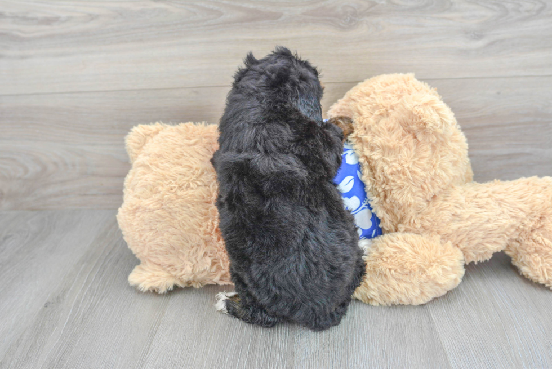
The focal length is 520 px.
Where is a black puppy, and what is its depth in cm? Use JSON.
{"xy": [283, 200], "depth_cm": 50.7}
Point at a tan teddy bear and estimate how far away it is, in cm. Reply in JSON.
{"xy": [173, 207], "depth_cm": 59.7}
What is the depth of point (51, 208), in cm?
80.7
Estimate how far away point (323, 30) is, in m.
0.649
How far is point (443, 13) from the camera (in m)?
0.634
